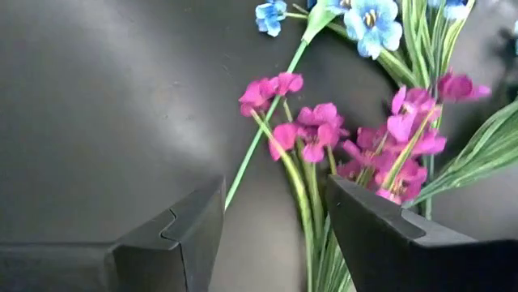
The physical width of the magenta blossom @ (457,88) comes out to 0.8 inches.
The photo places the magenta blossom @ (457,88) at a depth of 8.2 inches.
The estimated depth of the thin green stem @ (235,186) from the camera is 8.4 inches.
